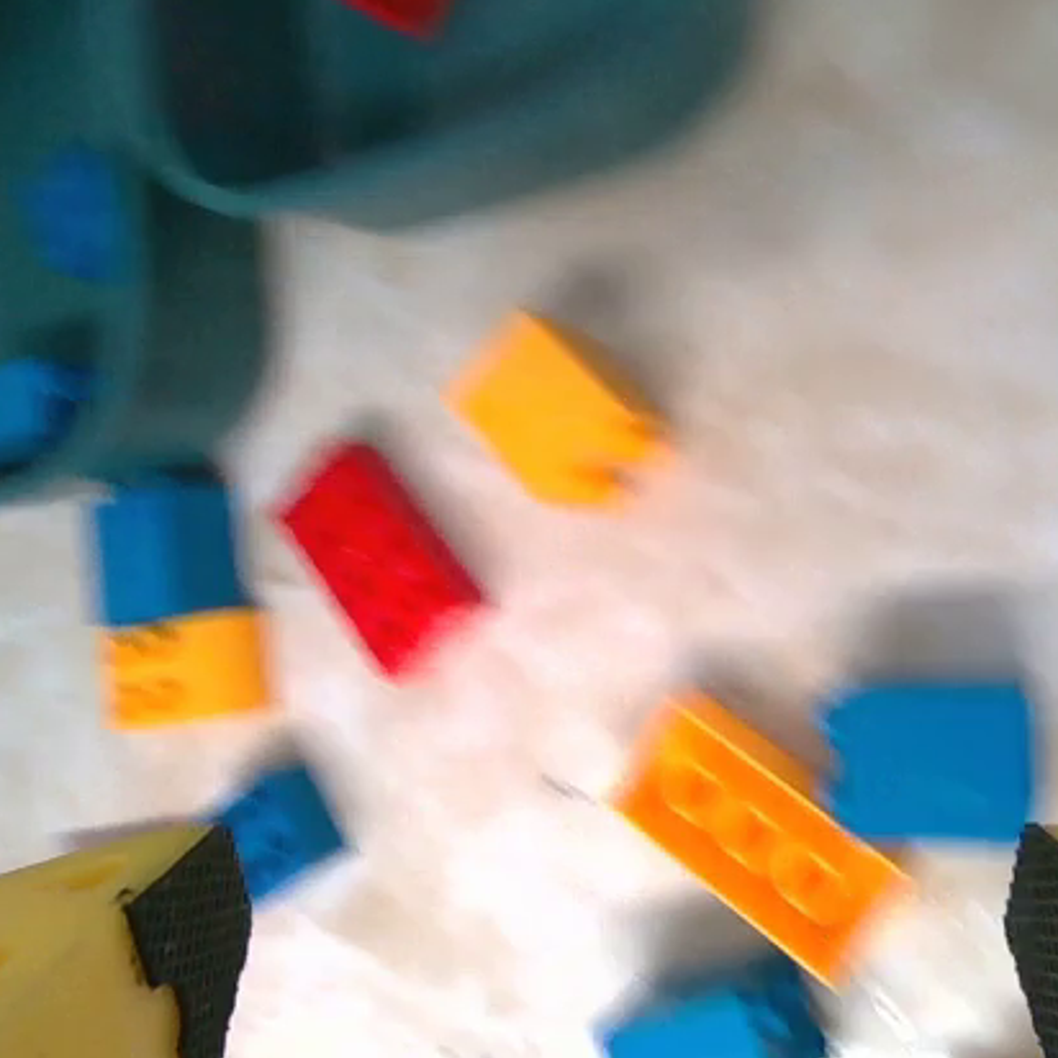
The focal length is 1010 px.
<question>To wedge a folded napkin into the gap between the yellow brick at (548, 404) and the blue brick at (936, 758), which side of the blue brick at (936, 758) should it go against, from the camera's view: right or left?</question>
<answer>Left.</answer>
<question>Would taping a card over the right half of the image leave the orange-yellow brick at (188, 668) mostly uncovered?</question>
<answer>Yes.</answer>
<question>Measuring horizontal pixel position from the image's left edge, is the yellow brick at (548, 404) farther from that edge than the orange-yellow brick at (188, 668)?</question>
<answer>Yes.</answer>
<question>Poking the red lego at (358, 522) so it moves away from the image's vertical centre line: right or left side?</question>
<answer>Right.</answer>
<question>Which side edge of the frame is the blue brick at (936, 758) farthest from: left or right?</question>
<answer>Left.</answer>
